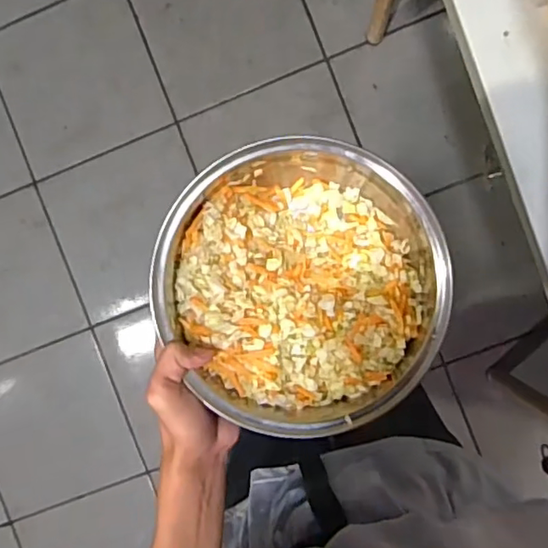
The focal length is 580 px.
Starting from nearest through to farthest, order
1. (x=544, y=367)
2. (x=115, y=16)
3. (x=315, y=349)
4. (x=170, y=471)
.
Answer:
(x=170, y=471)
(x=315, y=349)
(x=544, y=367)
(x=115, y=16)

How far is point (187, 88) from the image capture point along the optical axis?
1417 mm

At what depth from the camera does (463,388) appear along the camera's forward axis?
141.3 centimetres

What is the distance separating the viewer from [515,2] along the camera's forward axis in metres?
0.686

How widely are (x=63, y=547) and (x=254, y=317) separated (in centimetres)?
134.4

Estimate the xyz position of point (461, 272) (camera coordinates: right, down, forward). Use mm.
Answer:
(456, -3, 1410)

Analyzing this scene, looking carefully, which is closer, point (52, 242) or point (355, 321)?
point (355, 321)

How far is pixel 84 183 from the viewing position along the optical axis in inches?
56.27

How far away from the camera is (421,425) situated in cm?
78.8

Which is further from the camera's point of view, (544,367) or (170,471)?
(544,367)

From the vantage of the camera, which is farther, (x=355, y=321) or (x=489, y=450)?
(x=489, y=450)

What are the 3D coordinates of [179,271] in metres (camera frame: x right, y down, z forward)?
(-0.075, -0.002, 0.462)

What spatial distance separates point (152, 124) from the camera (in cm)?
142.1

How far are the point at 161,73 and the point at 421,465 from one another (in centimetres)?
117.6

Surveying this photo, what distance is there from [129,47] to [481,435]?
1.271 meters

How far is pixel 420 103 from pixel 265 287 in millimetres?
1051

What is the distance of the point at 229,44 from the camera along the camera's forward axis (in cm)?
140.2

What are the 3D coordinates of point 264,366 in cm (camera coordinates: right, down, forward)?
(-0.8, 7.2, 45.3)

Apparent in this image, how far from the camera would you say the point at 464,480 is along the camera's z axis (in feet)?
1.743

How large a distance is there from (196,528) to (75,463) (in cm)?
125.0

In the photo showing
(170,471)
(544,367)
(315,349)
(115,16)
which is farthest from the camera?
(115,16)

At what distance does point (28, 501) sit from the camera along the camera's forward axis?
1.485 m

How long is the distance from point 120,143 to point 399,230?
110.3 centimetres
